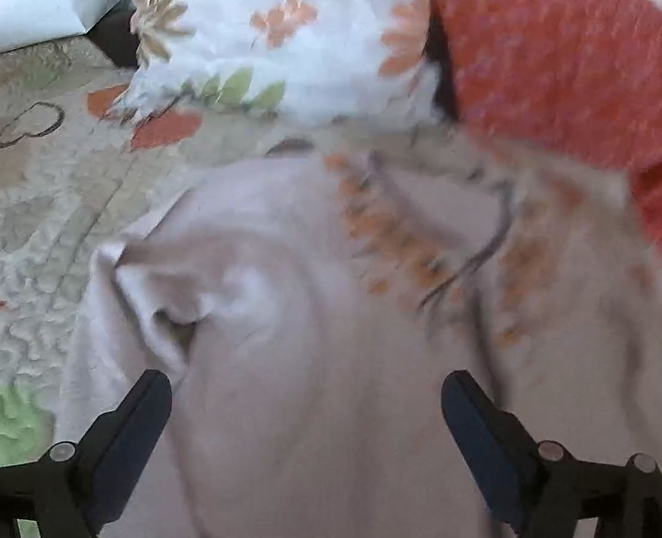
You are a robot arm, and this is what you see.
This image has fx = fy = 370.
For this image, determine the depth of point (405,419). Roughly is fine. Approximately 218 millimetres.
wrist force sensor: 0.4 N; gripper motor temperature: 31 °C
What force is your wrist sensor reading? My wrist force sensor reads 0.4 N.
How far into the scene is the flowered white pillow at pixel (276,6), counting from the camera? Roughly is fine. Approximately 352 millimetres.
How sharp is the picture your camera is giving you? Soft and somewhat blurry
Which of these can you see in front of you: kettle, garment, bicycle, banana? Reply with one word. Garment
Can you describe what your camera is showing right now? A pale pink top with orange decoration around the neckline lies on a patterned quilted cover, with a floral white pillow and a red-orange textured cushion behind it and two dark gripper fingers in the foreground.
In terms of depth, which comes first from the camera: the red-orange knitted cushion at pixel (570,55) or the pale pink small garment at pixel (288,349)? The pale pink small garment.
